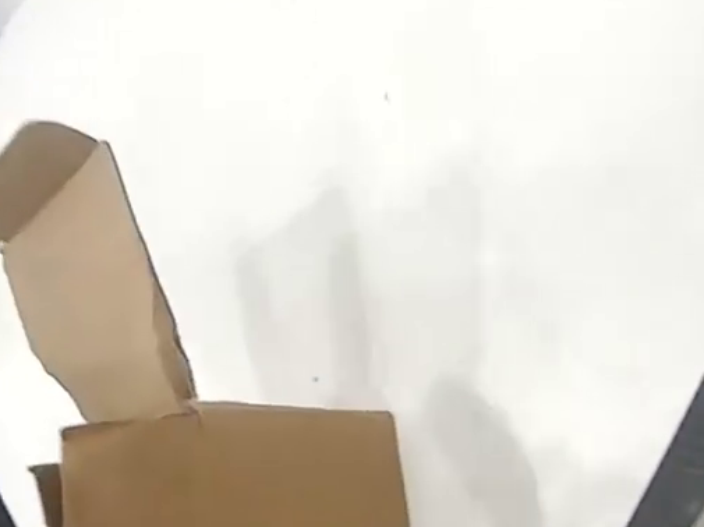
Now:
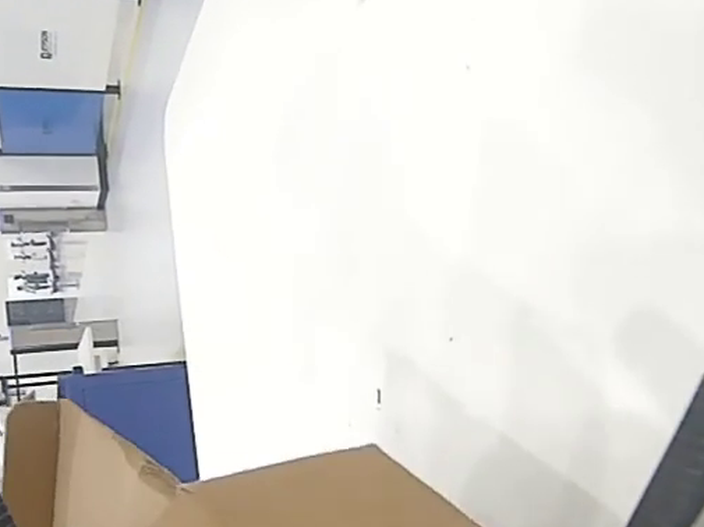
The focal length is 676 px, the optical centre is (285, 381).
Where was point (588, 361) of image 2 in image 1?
[464, 424]
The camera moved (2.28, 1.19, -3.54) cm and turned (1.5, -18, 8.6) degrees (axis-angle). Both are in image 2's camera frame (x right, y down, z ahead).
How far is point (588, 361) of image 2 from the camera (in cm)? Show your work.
In image 1: (464, 424)
Lens distortion: small
Corrected for the turn = (464, 424) rotated by (-1.5, 18, -8.6) degrees = (728, 401)
Shift in x = 728 - 588 = 140 px
Pixels from centre = 728 - 285 = 443 px
Depth = (focal length × move right - pixels from centre × move ahead) / shift = (676 × 2.28 - 443 × (-3.54)) / 140 = (1541.28 - (-1568.22)) / 140 = 3109.5 / 140 = 22.2 cm
